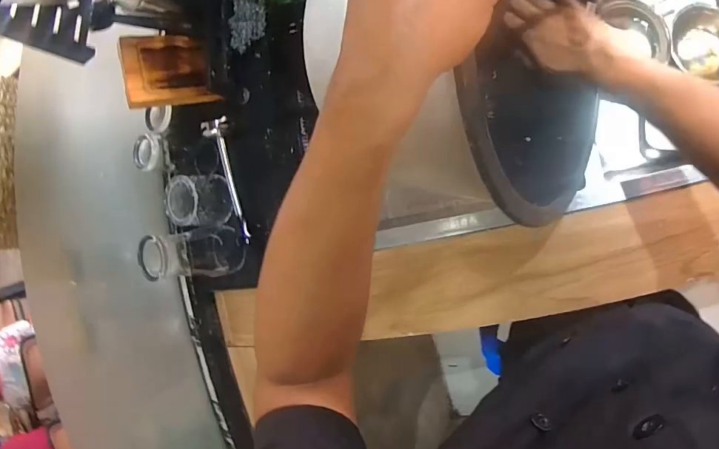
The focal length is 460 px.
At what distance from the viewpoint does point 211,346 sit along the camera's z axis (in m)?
0.78

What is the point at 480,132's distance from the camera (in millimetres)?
290

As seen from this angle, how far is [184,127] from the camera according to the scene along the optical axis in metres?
0.74

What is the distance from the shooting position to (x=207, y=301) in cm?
78.0

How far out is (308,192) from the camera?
26.2 cm

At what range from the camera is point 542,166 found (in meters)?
0.52

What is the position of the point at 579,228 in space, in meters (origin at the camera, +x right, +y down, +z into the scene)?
(0.275, 0.010, 0.527)

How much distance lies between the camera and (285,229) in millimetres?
285

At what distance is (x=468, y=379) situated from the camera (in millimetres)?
1433

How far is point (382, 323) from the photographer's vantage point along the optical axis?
667 millimetres

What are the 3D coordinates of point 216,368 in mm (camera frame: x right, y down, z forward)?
(-272, 263, 779)
